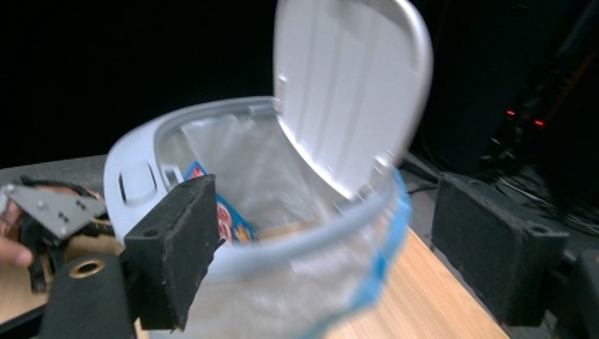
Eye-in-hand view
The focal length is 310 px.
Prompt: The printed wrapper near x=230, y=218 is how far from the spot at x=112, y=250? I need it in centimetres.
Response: about 23.0 cm

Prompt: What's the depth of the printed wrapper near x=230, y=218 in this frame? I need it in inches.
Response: about 13.3 in

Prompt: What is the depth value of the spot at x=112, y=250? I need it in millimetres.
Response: about 441 mm

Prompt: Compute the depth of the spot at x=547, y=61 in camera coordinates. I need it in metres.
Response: about 1.550 m

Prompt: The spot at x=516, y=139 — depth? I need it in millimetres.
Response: about 1628 mm

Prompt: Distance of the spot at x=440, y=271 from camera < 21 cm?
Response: no

